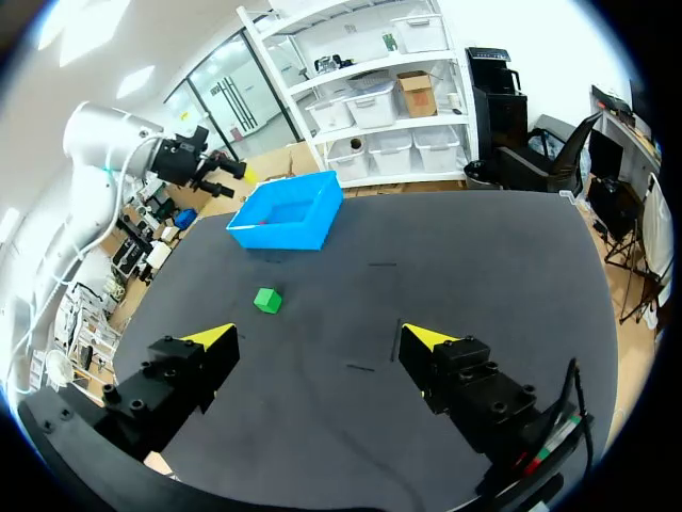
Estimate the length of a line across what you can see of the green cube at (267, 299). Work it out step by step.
Real size ≈ 4.4 cm
Endpoints: (257, 294), (281, 306)
Size in pixels = √((281 − 257)² + (306 − 294)²) = 27 px
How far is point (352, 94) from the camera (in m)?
1.17
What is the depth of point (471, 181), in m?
1.06
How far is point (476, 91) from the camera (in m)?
0.94
